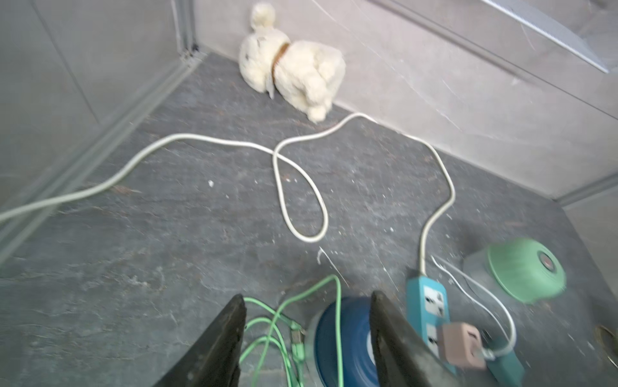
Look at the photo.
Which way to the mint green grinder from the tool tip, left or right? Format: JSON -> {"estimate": "right"}
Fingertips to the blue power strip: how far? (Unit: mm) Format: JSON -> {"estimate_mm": 313}
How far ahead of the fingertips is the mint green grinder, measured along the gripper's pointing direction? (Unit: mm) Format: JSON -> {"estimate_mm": 180}
